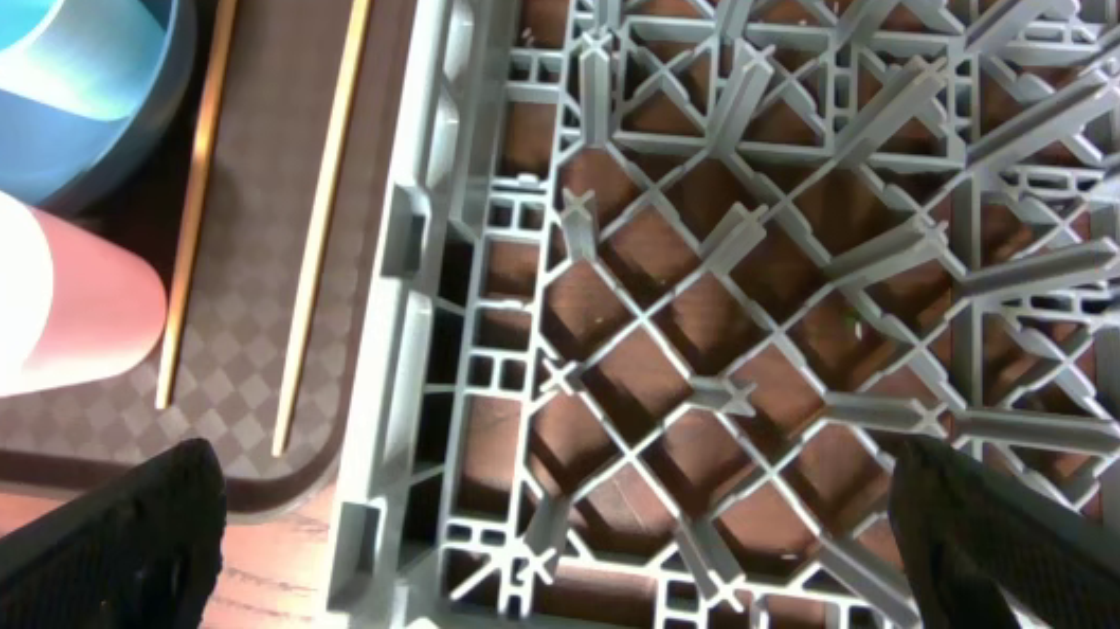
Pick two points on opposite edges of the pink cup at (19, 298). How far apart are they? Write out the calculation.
True size ≈ 6.6 cm
Opposite edges: (19, 204), (19, 392)
Apparent size = 392 - 204 = 188 px
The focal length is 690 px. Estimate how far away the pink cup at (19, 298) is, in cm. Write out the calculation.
Depth = focal length · true size / apparent size = 690 · 6.6 / 188 = 24.2 cm
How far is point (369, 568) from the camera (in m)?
0.205
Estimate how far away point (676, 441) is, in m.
0.284
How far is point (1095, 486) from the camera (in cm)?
25.4
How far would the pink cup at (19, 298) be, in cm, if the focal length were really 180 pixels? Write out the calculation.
Depth = focal length · true size / apparent size = 180 · 6.6 / 188 = 6.3 cm
